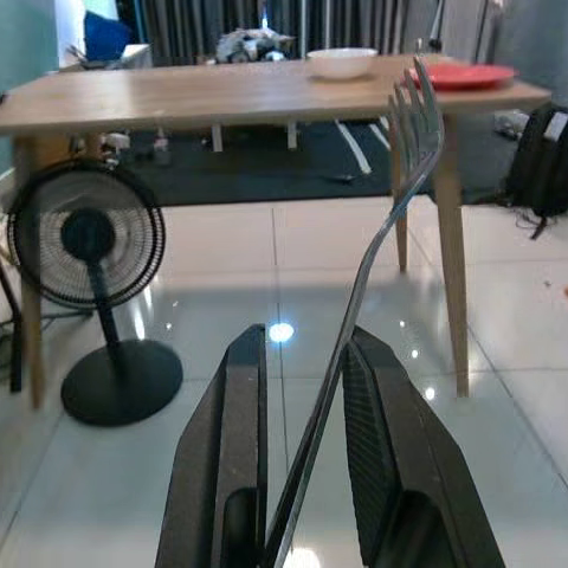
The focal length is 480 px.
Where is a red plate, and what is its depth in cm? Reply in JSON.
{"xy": [460, 75], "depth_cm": 84.6}
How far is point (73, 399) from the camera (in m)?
1.12
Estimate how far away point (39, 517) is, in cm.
88.5
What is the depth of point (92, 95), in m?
0.97
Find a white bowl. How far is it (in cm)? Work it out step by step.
Pixel: (341, 63)
Edges: (309, 63), (370, 63)
Apparent size = 370 − 309 = 61 px
Actual size ≈ 12.2 cm
Depth = focal length × actual size / apparent size = 480 × 12.2 / 61 = 96.0 cm
